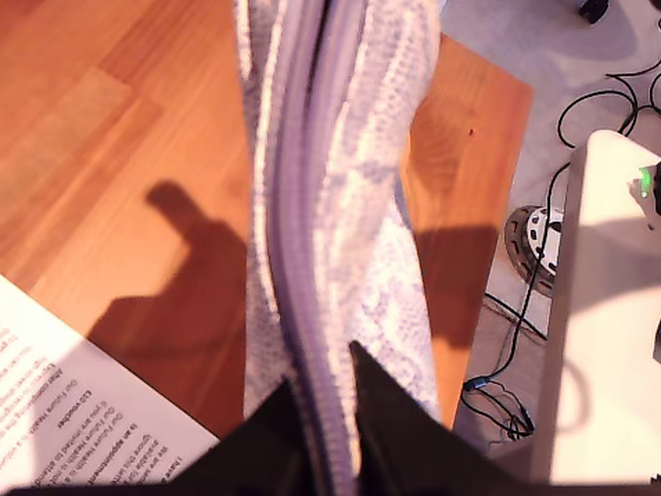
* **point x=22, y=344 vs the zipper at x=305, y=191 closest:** The zipper at x=305, y=191.
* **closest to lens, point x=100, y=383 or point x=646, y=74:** Point x=100, y=383.
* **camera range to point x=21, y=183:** 0.316 m.
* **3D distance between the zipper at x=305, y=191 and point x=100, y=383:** 0.233 m.
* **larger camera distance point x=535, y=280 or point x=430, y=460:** Point x=535, y=280.
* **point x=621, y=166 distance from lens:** 0.497 m.
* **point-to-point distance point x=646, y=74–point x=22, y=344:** 2.252 m.
